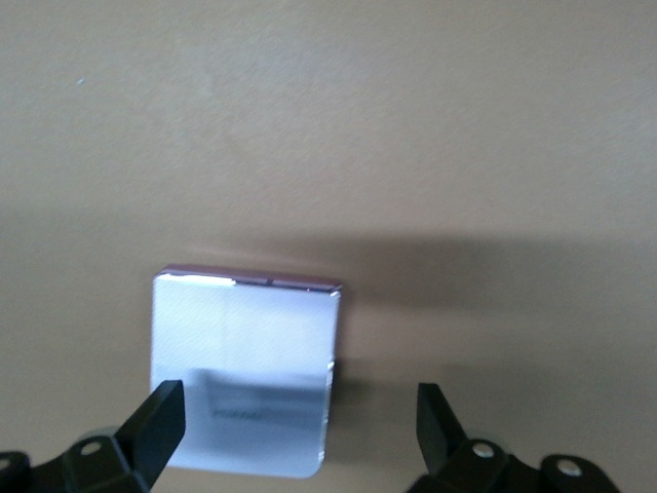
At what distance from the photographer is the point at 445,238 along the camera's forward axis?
16.6cm

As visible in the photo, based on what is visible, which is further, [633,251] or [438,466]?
[633,251]

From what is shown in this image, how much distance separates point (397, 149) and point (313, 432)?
4.80 inches

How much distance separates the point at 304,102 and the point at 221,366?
11.3 cm

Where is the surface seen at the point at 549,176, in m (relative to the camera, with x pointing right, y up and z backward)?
(0.089, 0.029, -0.160)

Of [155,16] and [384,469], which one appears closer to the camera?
[155,16]

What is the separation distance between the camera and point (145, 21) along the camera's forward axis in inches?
6.26

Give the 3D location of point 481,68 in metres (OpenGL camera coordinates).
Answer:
(0.059, 0.071, -0.155)

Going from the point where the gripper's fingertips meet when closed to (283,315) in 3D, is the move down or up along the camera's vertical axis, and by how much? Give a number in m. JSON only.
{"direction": "up", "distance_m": 0.033}

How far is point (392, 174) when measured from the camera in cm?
16.3

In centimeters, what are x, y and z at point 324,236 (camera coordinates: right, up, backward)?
(-0.3, 0.5, -16.9)

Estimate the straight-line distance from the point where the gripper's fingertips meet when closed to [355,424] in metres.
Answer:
0.035

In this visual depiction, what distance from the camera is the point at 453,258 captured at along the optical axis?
16.7 cm

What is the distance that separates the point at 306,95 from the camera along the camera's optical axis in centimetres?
16.0

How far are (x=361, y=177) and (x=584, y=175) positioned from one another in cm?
9.0

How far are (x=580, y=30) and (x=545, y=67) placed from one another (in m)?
0.018

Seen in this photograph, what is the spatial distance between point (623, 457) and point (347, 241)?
0.516 ft

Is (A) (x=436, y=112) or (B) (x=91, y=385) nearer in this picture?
(A) (x=436, y=112)

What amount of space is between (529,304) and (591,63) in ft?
0.323

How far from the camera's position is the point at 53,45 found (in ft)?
0.533

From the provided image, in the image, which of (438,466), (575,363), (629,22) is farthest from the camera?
(575,363)

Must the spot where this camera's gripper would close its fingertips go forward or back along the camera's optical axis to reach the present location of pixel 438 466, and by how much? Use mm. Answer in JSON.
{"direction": "back", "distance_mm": 47}

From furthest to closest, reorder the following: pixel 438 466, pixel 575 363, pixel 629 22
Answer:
pixel 575 363 → pixel 629 22 → pixel 438 466

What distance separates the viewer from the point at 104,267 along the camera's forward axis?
0.576 feet

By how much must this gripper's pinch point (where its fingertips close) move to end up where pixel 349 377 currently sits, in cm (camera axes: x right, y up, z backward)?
(1.9, 0.2, -1.4)

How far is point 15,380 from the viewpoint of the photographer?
0.186 metres

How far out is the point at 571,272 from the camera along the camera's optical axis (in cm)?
16.5
